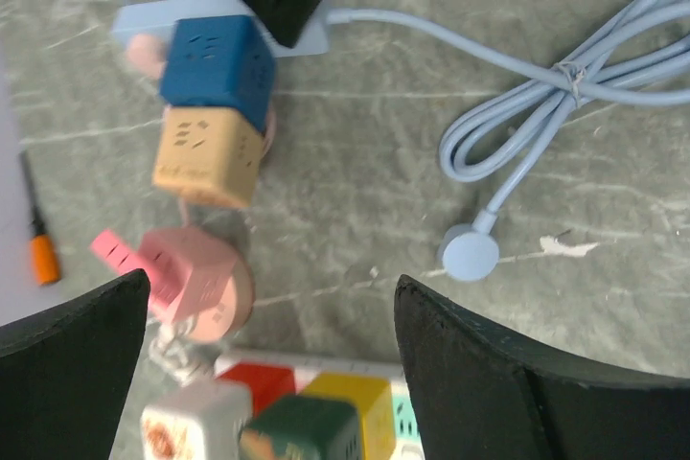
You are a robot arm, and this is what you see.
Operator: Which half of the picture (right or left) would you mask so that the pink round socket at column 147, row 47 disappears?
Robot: left
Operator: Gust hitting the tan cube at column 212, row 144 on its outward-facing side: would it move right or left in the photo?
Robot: right
